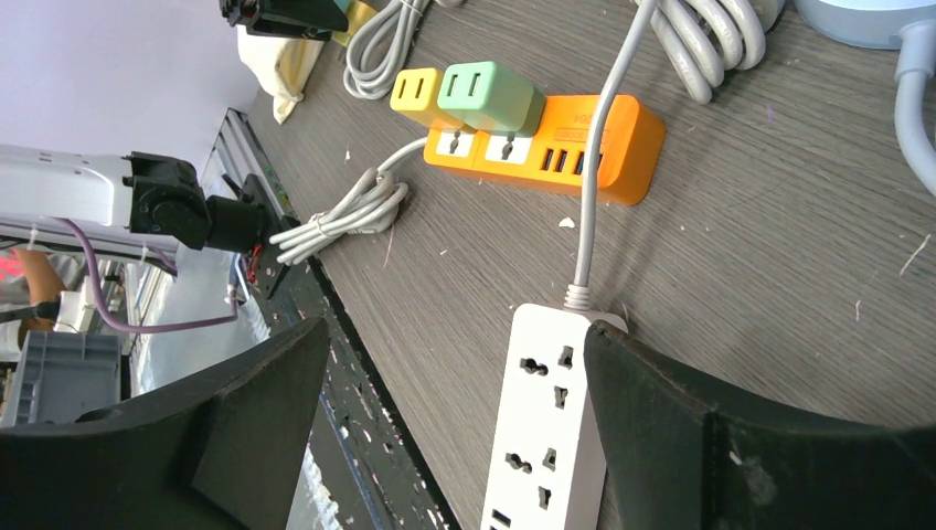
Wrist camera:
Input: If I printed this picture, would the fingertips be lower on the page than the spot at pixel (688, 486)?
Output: No.
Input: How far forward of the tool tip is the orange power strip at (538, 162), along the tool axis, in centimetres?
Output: 13.5 cm from the fingertips.
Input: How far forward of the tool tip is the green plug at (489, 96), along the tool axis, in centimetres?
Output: 13.9 cm from the fingertips.
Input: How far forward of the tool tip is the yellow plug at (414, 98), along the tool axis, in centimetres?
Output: 17.8 cm from the fingertips.
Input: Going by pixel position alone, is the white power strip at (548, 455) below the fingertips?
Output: Yes.
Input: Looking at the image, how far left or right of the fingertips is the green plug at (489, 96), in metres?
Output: Approximately 0.017 m to the right.
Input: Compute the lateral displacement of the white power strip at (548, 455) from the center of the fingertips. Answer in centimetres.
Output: 4.4 cm to the right.
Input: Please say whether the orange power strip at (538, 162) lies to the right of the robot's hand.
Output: yes
